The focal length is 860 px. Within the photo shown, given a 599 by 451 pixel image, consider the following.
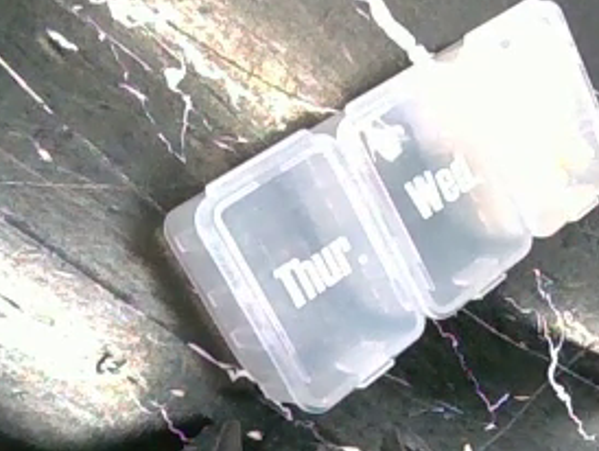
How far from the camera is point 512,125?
159 millimetres

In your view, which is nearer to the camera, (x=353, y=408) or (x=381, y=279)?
(x=381, y=279)

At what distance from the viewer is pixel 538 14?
166 millimetres

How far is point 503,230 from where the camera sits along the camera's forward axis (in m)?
0.155

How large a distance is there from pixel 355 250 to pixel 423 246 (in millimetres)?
14

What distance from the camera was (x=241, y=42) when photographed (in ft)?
0.522

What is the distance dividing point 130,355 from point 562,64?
0.321 feet

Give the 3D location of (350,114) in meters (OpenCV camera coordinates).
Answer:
(0.008, -0.018, 0.142)

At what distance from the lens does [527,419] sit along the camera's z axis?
18.3 centimetres

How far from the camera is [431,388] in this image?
0.171 meters

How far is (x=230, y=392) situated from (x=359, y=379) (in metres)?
0.026

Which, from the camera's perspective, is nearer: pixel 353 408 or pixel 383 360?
pixel 383 360

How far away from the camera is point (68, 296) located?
13.9cm

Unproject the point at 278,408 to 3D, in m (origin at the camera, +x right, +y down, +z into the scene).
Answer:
(-0.004, 0.034, 0.155)

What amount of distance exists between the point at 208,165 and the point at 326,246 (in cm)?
3.0

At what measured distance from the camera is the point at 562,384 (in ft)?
0.619

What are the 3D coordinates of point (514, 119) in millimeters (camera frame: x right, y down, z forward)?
(40, -19, 159)

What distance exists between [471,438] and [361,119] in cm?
7.4

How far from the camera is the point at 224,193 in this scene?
13.1 cm

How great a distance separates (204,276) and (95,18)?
47mm
